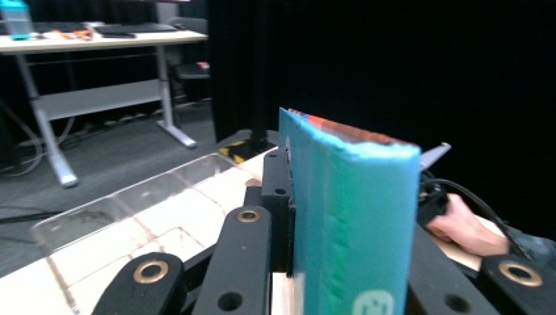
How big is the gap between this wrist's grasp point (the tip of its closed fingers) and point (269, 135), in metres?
1.98

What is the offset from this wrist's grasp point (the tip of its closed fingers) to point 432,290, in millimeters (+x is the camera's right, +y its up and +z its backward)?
(18, -17, 62)

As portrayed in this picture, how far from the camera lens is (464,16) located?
0.78 metres

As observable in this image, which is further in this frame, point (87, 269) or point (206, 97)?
point (206, 97)

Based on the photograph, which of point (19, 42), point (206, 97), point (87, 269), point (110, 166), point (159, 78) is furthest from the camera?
point (206, 97)

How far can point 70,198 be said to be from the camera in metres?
1.47

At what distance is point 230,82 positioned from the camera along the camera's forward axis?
1.75 metres

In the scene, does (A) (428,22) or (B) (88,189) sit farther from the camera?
(B) (88,189)

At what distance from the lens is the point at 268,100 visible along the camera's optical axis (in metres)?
1.81

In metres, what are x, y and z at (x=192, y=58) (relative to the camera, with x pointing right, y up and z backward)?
(-0.741, 0.855, -2.447)

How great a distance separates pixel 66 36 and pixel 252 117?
1042mm

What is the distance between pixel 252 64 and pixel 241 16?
0.28 metres

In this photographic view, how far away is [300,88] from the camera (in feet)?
5.53

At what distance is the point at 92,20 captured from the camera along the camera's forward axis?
1849mm

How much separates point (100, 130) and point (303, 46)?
1653 mm

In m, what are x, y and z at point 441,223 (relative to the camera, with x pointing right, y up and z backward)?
(0.270, -0.109, -0.468)

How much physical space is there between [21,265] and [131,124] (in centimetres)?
139.1

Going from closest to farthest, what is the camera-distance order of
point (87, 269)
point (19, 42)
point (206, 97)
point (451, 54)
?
point (87, 269)
point (451, 54)
point (19, 42)
point (206, 97)

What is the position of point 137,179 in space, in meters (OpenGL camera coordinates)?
(-0.829, -0.126, -1.668)

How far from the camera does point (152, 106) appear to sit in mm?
2505

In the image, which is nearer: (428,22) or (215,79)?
(428,22)

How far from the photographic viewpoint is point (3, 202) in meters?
1.40

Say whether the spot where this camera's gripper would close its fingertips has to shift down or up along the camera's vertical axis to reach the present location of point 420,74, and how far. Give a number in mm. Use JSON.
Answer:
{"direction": "up", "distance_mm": 300}

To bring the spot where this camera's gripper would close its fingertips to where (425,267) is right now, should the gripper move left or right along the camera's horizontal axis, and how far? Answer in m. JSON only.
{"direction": "right", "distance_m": 0.020}

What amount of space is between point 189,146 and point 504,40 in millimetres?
1803

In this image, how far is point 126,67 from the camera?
78.43 inches

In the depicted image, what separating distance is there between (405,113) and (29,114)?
6.938ft
